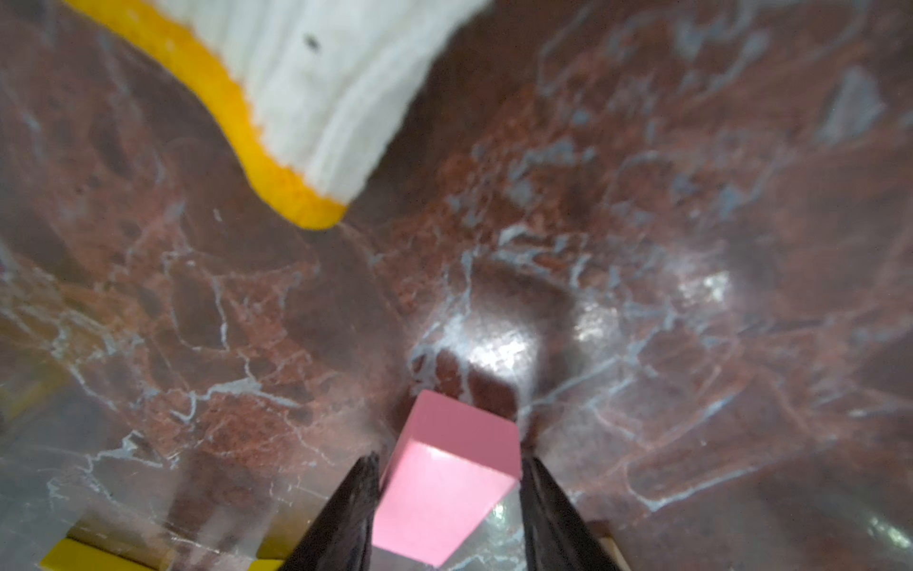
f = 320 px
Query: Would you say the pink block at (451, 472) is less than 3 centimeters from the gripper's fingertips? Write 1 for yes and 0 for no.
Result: 1
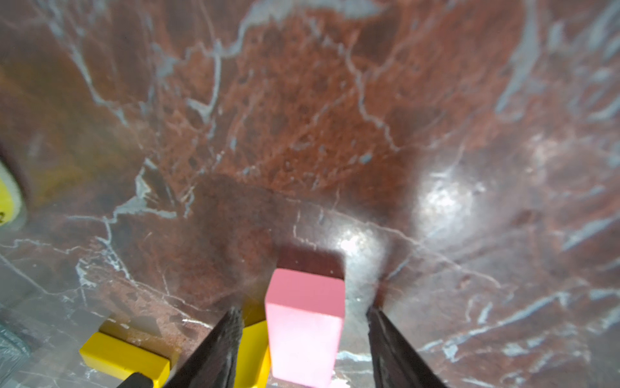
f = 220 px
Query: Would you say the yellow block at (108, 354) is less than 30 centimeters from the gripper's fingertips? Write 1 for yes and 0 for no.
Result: 1
